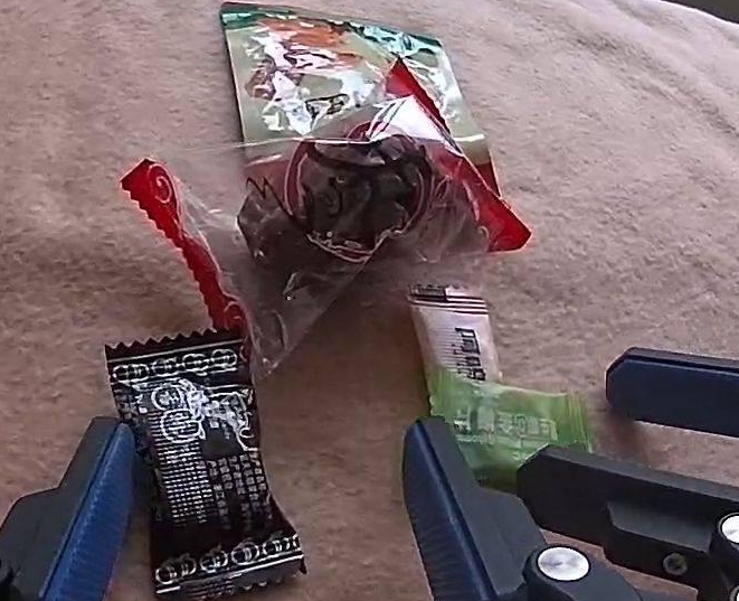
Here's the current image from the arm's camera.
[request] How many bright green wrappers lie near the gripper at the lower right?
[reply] One
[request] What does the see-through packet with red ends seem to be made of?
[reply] Clear plastic
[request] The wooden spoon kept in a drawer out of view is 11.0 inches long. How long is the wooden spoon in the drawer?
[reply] The wooden spoon is 11.0 inches long.
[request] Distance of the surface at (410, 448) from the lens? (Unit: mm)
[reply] Around 119 mm.
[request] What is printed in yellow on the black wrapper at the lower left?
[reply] The printing on the black wrapper is white, not yellow.
